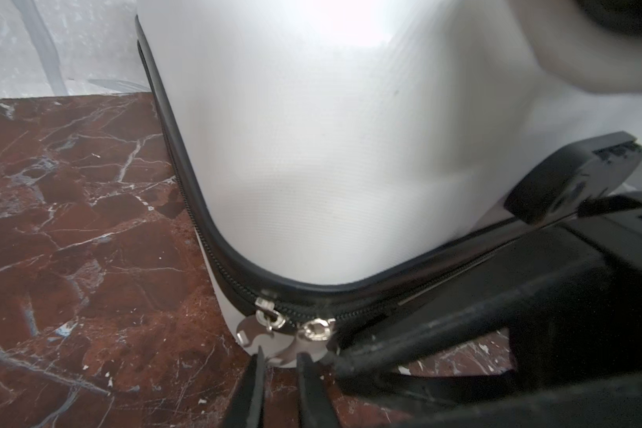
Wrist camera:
<question>does the suitcase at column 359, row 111 fall within 50 mm of gripper tips
(1) No (2) Yes</question>
<answer>(1) No</answer>
<question>My hand camera: how far up or down to the zip slider at column 268, row 321 from my aim? Roughly is fine.</question>
<answer>up by 8 mm</answer>
<question>What advance is still needed to bring the fingertips level with the zip slider at column 268, row 321?
(1) 14 mm (2) 29 mm</question>
<answer>(1) 14 mm</answer>
